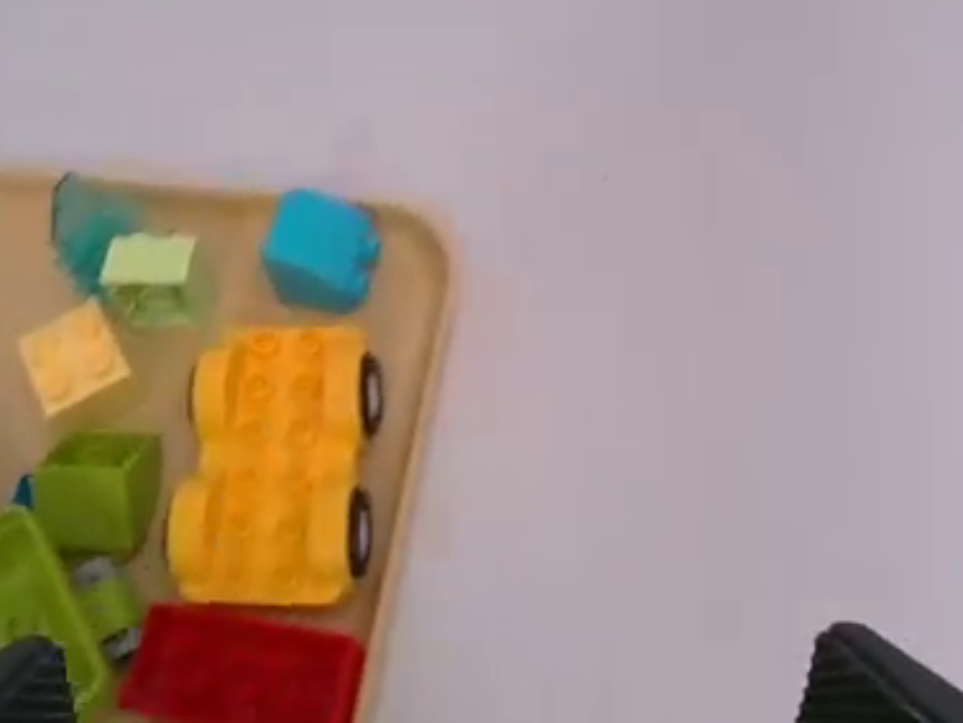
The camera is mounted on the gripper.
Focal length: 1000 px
Prompt: How far are the fingers' ends from the long red block at (241, 675)? No need to be exact.
Response: The distance separating the long red block at (241, 675) from the fingertips is 21 cm.

Prompt: From the jaws, how far left or right is the blue block at (320, 246)? No need to be exact.
Response: The sideways correction needed to align the end effector with the blue block at (320, 246) is 4 cm to the left.

Prompt: How much more forward travel do the fingers need to be level with the blue block at (320, 246)? No need to be exact.
Response: The axial distance from the jaws to the blue block at (320, 246) is 26 cm.

